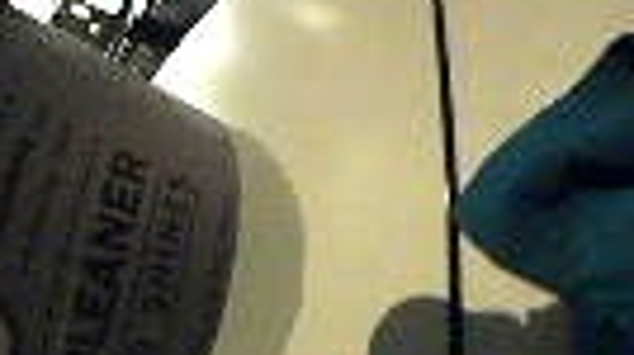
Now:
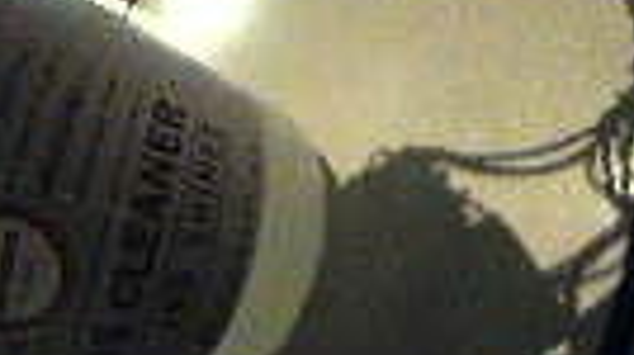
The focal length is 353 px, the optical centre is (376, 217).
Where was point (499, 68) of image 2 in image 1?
[402, 269]
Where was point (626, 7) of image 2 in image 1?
[443, 234]
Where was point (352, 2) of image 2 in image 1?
[331, 225]
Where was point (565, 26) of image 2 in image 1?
[422, 247]
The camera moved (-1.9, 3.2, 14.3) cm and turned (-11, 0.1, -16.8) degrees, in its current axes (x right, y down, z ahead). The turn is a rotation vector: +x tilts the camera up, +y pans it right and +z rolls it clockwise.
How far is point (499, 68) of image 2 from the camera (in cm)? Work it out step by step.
Match in image 1: (402, 269)
Lens distortion: too large to triangulate
Depth: about 8.3 cm
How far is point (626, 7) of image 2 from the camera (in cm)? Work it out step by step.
Match in image 1: (443, 234)
Lens distortion: too large to triangulate
Depth: about 6.5 cm
